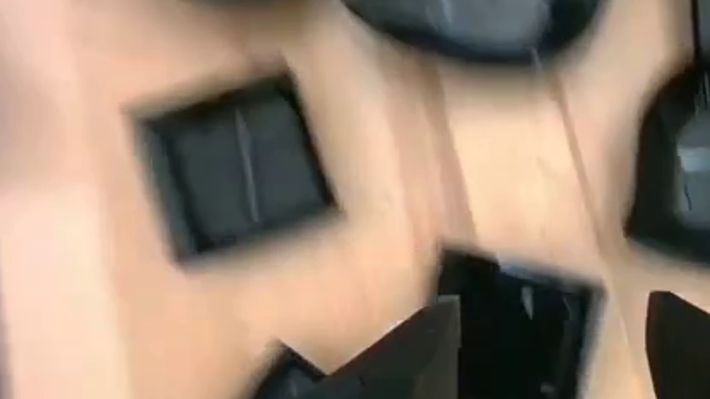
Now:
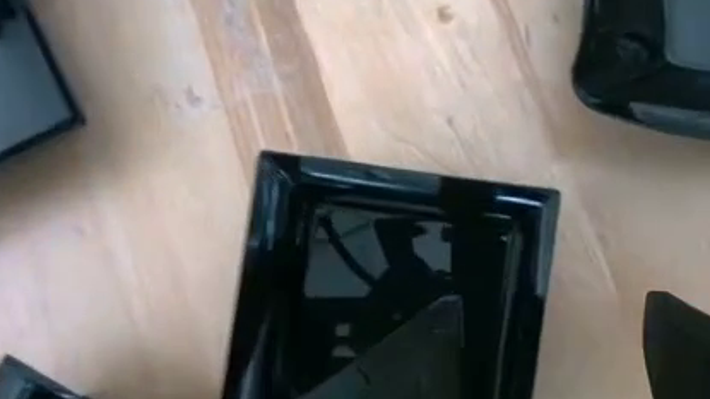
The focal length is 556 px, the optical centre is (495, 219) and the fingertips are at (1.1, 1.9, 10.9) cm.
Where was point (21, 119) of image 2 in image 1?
[294, 198]
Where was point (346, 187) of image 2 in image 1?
[478, 263]
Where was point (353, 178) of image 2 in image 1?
[483, 259]
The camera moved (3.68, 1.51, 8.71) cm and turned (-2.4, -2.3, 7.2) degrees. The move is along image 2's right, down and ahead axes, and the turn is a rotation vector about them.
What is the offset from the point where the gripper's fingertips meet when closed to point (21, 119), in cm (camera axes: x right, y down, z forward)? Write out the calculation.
Same point in image 1: (294, 198)
Lens distortion: small
Without the rotation = (294, 198) rotated by (2.4, 2.3, -7.2) degrees = (316, 199)
Disparity in x = 316 - 21 = 295 px
Pixels from centre = 316 - 495 = -179 px
Depth = (focal length × move right - pixels from centre × move ahead) / disparity = (556 × 3.68 - (-179) × 8.71) / 295 = (2046.08 - (-1559.09)) / 295 = 3605.17 / 295 = 12.2 cm
Right of the camera = (x - centre x) × depth / focal length = (21 - 495) × 12.2 / 556 = -10.4 cm
Down from the camera = (y - centre y) × depth / focal length = (119 - 219) × 12.2 / 556 = -2.2 cm
From the fingertips = (right, down, depth) - fingertips = (-10.4, -2.2, 12.2) - (1.1, 1.9, 10.9) = (-11.5, -4.1, 1.3) cm
Would closing now pinch that exact spot? no
